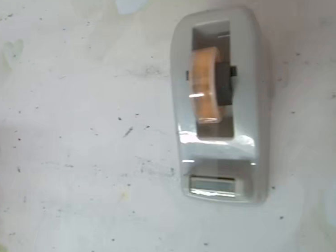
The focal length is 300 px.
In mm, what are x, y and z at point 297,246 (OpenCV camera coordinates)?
(76, 70, 217)

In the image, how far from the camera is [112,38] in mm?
282

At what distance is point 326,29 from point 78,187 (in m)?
0.220

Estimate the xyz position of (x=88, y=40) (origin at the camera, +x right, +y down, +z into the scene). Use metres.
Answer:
(-0.082, -0.080, 0.291)

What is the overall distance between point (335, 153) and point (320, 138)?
0.036 ft

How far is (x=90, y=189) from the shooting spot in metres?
0.267

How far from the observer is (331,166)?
217 mm

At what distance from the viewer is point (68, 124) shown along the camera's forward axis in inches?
11.23

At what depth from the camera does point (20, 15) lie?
32.9 centimetres

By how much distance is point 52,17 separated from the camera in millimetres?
311

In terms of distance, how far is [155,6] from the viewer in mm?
272

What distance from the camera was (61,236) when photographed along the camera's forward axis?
0.886 feet

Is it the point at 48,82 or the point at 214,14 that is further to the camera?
the point at 48,82

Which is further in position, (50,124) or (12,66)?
(12,66)

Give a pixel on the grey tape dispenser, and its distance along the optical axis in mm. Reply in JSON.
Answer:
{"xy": [219, 104], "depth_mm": 196}

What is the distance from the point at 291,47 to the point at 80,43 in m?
0.183

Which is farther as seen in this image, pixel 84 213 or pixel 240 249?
pixel 84 213

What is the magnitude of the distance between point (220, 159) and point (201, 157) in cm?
1.2
